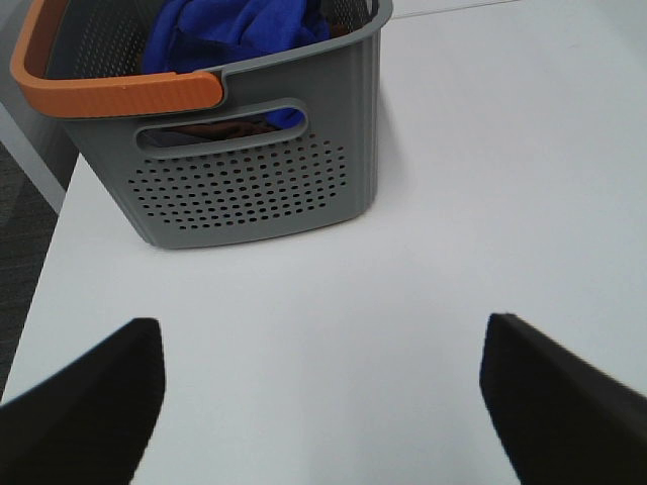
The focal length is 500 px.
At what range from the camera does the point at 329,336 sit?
39.2 cm

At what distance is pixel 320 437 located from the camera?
0.346m

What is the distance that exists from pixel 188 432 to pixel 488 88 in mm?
463

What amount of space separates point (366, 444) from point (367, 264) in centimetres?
14.6

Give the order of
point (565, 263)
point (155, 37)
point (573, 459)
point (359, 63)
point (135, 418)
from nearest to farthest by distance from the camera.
point (573, 459) → point (135, 418) → point (359, 63) → point (565, 263) → point (155, 37)

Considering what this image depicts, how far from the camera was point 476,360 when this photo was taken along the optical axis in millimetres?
369

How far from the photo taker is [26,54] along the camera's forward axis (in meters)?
0.338

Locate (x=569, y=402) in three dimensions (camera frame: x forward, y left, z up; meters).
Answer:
(0.085, -0.042, -0.031)

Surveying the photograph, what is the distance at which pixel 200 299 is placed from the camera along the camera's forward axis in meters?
0.427

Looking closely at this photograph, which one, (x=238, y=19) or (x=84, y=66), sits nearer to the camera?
(x=84, y=66)

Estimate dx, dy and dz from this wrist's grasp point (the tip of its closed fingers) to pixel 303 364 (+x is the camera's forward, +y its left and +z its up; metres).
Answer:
(0.259, 0.014, -0.078)

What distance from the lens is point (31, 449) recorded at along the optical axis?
68 millimetres

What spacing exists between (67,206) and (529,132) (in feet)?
1.568

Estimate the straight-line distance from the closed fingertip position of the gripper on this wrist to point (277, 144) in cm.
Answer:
26.7

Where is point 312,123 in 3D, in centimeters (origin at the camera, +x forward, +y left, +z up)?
(36.2, 0.6, 7.0)

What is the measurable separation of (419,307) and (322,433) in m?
0.122

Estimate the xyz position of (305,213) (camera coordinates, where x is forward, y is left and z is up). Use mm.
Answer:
(438, 14, 6)

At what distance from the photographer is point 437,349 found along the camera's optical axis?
1.239 feet

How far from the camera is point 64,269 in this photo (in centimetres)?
46.2

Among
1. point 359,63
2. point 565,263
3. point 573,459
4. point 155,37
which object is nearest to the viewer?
point 573,459

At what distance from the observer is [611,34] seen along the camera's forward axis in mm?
609

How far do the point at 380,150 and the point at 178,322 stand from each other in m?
0.262

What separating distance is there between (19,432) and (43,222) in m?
1.678

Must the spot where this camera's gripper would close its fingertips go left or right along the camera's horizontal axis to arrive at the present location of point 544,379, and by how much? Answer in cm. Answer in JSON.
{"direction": "right", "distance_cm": 4.1}

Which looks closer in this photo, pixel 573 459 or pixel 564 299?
pixel 573 459

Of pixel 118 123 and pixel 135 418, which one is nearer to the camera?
pixel 135 418

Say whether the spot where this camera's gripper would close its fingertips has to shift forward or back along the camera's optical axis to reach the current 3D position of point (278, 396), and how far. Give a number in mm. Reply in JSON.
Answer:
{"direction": "forward", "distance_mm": 246}
